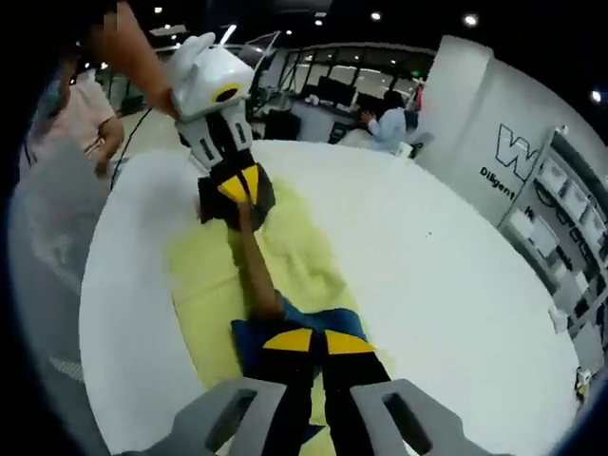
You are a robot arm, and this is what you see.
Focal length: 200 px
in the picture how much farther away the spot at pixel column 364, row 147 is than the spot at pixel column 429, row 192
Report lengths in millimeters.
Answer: 1315 millimeters.
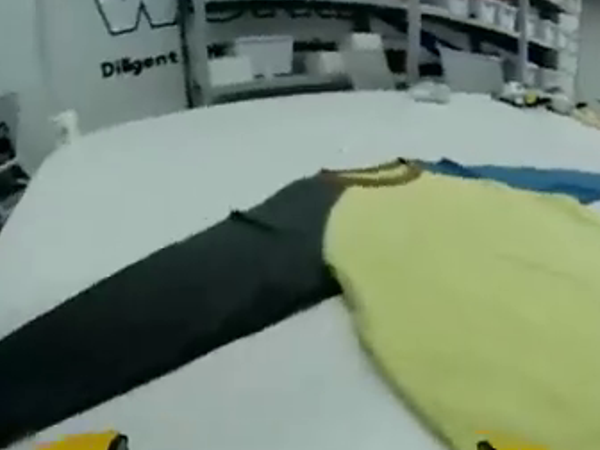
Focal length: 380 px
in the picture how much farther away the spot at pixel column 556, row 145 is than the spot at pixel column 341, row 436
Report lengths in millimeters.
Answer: 536 millimeters.
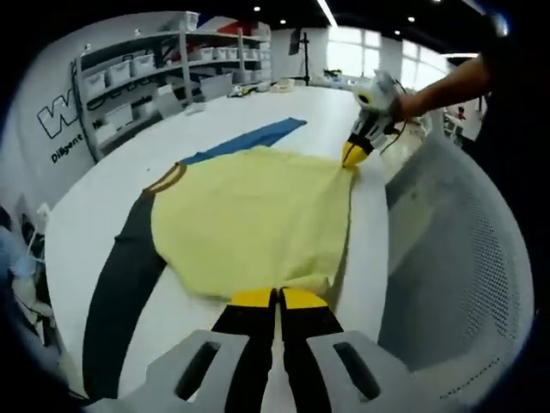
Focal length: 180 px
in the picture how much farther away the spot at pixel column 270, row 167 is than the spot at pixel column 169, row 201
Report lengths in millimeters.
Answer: 74 millimeters.
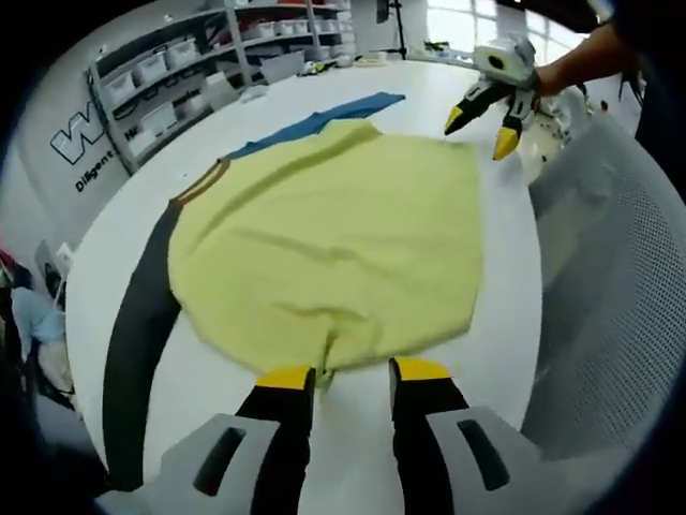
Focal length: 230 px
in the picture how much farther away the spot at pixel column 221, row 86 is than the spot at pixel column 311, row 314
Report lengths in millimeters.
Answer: 1357 millimeters.
